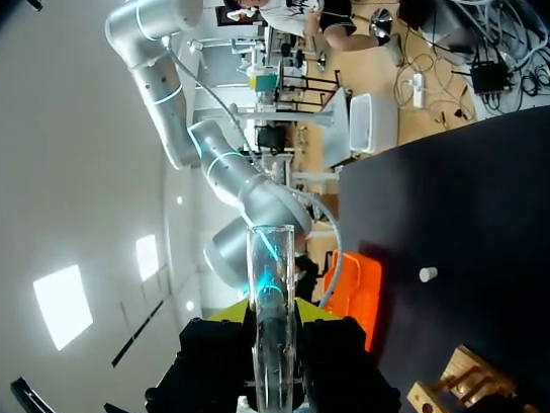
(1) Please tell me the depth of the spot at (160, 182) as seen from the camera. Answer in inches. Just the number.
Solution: 136.8
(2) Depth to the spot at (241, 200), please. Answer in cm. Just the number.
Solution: 37.8
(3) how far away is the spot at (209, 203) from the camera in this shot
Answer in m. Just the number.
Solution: 5.170
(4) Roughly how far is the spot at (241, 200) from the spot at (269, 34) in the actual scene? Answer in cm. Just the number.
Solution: 300.9
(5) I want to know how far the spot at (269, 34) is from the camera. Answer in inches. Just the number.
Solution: 88.7
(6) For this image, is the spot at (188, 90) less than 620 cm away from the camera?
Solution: yes
